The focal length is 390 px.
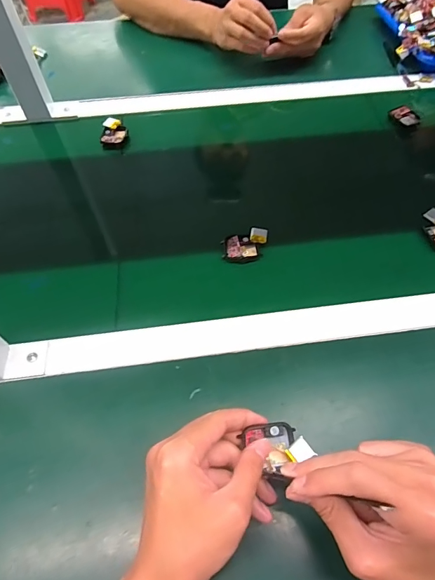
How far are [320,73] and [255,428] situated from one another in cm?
71.3

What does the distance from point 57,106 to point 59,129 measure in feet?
0.205

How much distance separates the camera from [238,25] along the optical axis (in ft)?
2.105

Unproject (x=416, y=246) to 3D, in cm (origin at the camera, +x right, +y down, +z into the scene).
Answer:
(25.0, -5.5, 48.1)

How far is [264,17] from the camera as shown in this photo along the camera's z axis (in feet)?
2.064

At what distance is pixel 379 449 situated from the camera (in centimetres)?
27.6

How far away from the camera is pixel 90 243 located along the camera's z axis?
2.893 ft

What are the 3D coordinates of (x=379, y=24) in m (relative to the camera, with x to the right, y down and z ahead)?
(0.323, -0.527, 0.770)

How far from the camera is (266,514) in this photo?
29.7cm

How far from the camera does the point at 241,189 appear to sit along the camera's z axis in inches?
51.96

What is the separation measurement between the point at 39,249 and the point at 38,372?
495 millimetres

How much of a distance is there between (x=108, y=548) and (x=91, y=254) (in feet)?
2.187

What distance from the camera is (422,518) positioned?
0.222 m

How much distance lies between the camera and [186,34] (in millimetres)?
748

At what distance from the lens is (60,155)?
2.289 ft

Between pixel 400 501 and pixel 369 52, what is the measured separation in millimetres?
793

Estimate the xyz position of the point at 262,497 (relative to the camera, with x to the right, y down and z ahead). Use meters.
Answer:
(0.036, 0.164, 0.310)

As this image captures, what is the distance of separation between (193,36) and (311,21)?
0.222 meters
